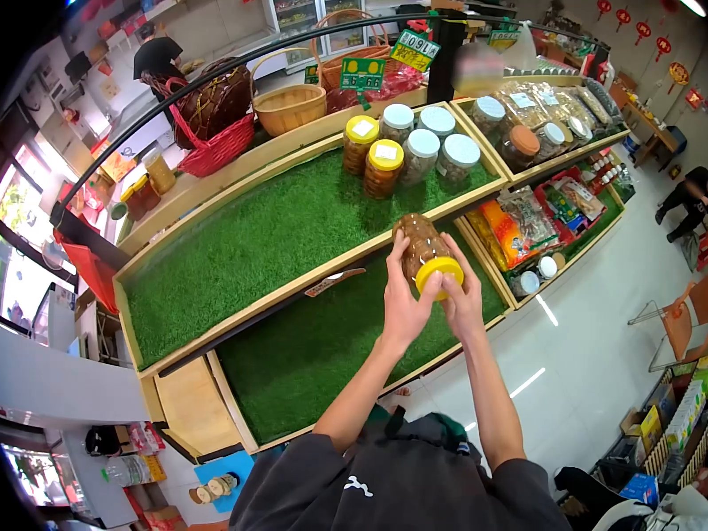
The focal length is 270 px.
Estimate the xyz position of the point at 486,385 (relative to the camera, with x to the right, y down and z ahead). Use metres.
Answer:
(0.208, 0.192, 0.365)

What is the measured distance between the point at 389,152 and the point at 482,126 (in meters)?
0.415

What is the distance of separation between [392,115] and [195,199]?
649mm

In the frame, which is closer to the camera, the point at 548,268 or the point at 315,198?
the point at 315,198

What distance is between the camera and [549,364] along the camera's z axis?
4.926ft

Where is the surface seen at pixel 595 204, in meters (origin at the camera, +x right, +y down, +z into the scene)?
(1.136, -0.317, 0.890)

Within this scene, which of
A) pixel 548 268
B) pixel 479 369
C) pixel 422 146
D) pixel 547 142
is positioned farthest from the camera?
pixel 548 268

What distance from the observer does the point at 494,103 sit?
641 millimetres

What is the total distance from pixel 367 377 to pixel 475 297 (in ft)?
0.677

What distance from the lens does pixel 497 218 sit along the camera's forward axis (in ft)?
3.158

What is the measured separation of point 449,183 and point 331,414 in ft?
2.070

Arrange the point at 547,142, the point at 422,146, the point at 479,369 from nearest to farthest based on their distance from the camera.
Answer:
the point at 479,369
the point at 422,146
the point at 547,142

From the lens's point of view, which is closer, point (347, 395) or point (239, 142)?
point (347, 395)

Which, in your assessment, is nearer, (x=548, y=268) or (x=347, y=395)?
(x=347, y=395)

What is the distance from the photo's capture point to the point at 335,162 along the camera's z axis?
70.3 cm

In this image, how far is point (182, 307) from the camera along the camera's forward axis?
0.613m

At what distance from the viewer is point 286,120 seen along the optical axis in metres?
0.699

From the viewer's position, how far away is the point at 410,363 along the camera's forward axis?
0.912m

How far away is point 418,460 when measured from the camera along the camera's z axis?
351 millimetres

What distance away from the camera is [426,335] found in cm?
91.2

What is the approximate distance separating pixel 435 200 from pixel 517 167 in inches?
11.03

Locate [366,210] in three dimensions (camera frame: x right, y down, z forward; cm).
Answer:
(2.9, -13.7, 67.8)

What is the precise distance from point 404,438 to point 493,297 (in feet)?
2.246
